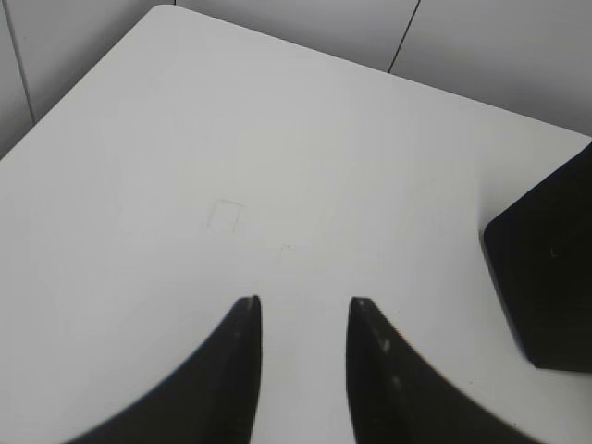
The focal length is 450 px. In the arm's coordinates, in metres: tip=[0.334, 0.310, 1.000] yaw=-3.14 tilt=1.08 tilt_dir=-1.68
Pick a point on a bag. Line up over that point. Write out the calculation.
Bag: pixel (546, 277)
Spot straight below the gripper: below the picture
Gap right in the picture ≈ 0.256 m
Gap up in the picture ≈ 0.164 m
Picture right, in the arm's axes = (cos(yaw), sin(yaw)) = (cos(-3.14), sin(-3.14)) = (-1.000, -0.002)
Picture up, in the arm's axes = (-sin(yaw), cos(yaw)) = (0.002, -1.000)
Move = gap right × picture right + gap up × picture up = 0.256 × (-1.000, -0.002) + 0.164 × (0.002, -1.000) = (-0.256, -0.165) m
Target = tip + move = (0.334, 0.310) + (-0.256, -0.165) = (0.078, 0.145) m
Length of the move = √((-0.256)² + (-0.165)²) = 0.305 m
Lined up before the move (within 0.02 m)? 0.305 ≥ 0.02, so no
